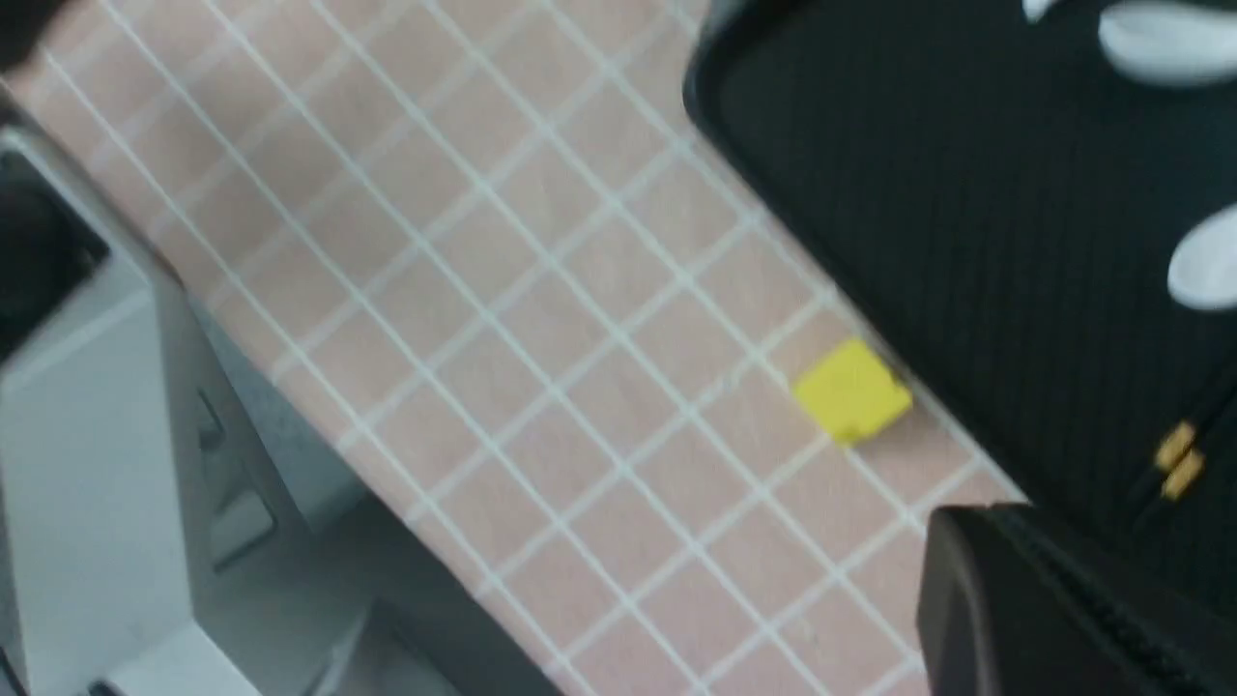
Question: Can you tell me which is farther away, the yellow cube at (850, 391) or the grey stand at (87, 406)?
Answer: the grey stand

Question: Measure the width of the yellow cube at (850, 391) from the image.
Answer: 3.6 cm

